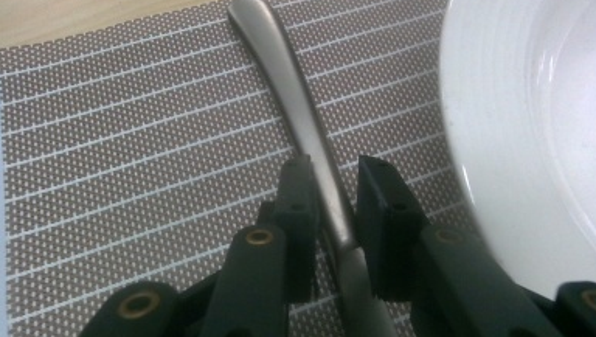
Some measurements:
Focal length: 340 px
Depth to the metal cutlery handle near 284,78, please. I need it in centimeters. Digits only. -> 12.1
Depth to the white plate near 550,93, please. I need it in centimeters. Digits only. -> 11.0
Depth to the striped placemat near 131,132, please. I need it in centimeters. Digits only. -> 11.9
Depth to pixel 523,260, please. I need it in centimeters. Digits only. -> 7.4
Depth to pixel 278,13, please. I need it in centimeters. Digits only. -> 13.5
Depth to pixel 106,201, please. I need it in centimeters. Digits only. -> 11.1
